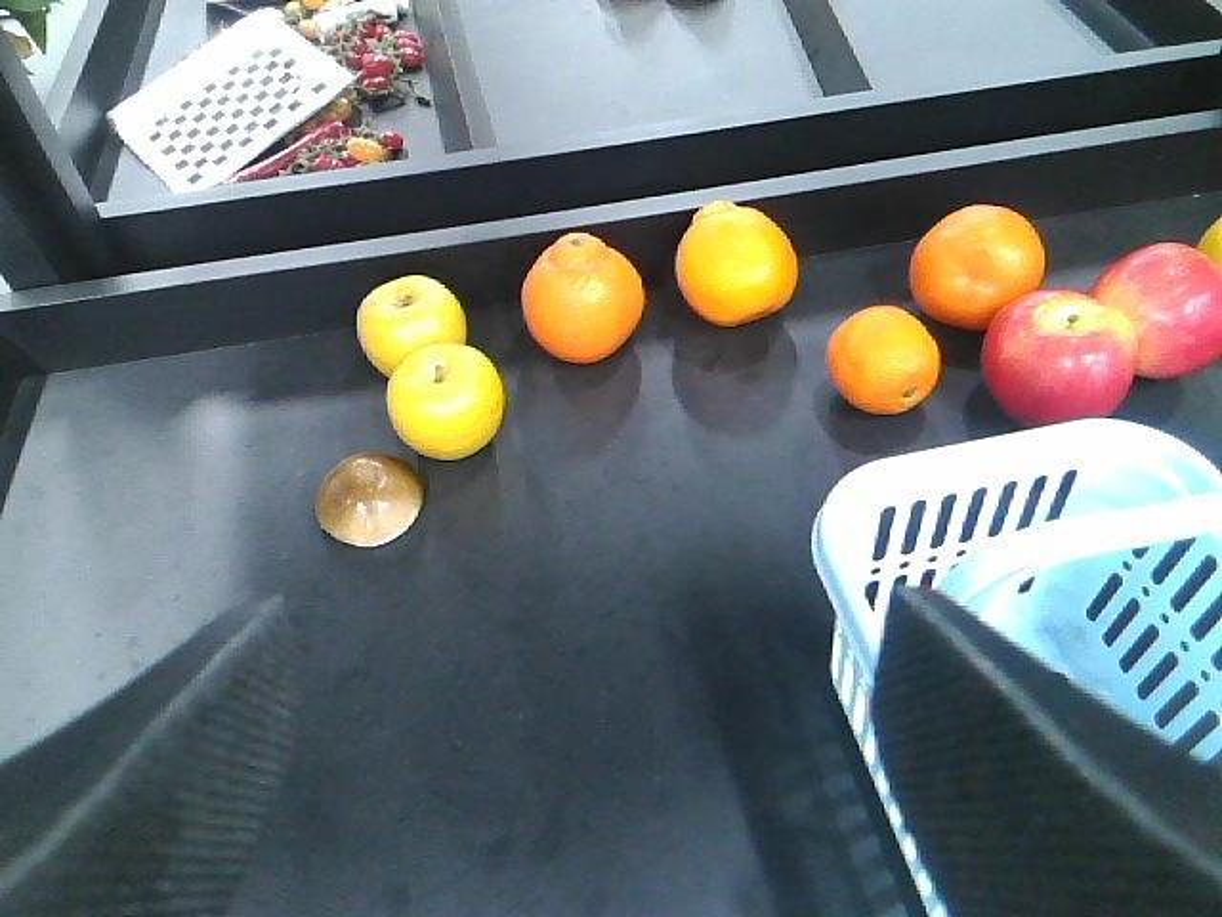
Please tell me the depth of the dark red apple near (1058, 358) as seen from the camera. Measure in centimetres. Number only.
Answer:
60.6
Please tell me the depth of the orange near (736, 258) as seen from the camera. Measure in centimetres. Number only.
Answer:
68.8
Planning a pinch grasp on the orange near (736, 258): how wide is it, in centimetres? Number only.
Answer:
9.2
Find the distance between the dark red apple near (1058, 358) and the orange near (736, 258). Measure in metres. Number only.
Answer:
0.223
